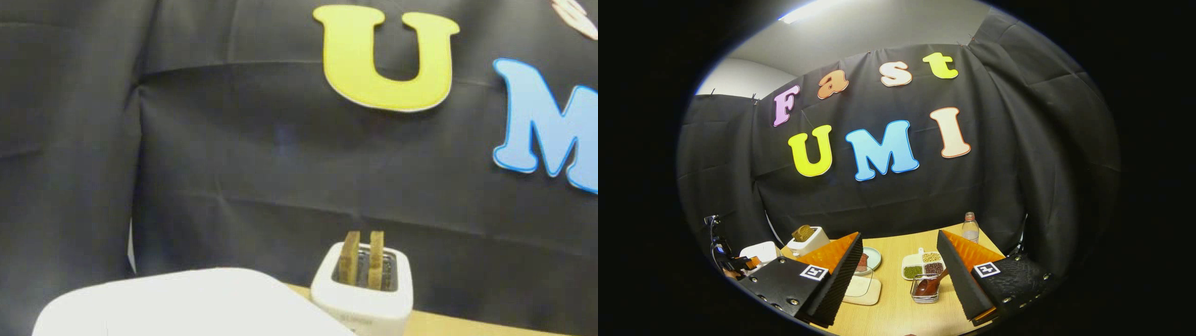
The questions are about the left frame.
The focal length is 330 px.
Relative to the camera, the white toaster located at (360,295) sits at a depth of 38.3 cm.
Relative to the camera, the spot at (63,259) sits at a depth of 64.0 cm.
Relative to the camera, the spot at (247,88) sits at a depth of 81.4 cm.
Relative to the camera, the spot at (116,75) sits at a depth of 79.4 cm.
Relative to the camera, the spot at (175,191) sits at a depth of 87.2 cm.
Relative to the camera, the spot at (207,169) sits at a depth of 84.6 cm.
